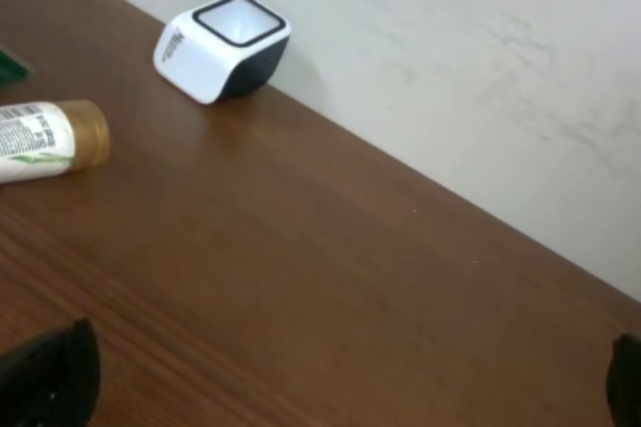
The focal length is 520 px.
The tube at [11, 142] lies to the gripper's left.
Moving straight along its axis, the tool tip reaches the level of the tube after 205 mm.
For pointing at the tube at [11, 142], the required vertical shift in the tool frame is down.
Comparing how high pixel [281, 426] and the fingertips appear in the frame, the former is lower.
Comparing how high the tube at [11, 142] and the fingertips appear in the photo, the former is higher.
